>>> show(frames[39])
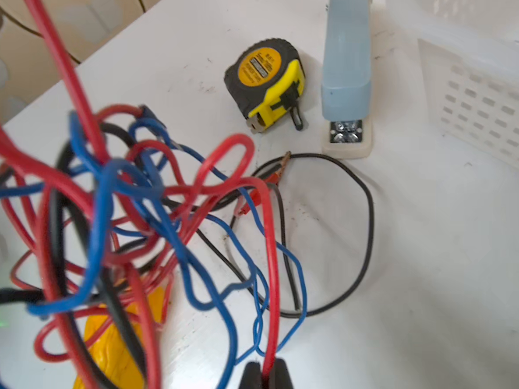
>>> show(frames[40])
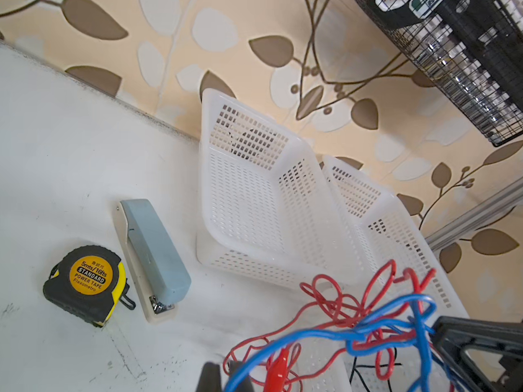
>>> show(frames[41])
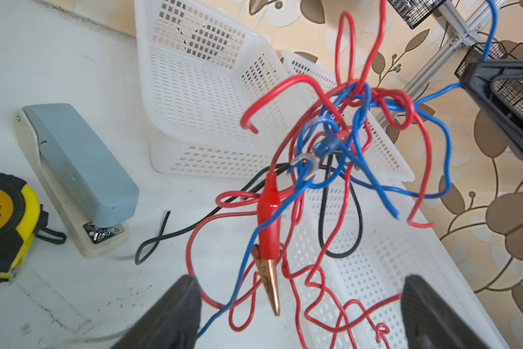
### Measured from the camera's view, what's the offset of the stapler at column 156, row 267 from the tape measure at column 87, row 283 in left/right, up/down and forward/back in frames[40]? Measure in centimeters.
6.6 cm right; 1.2 cm up; 2.0 cm forward

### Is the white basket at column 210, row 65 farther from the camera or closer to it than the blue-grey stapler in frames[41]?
farther

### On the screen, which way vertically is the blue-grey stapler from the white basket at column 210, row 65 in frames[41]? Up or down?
down

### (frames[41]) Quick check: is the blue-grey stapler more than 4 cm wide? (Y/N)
Y

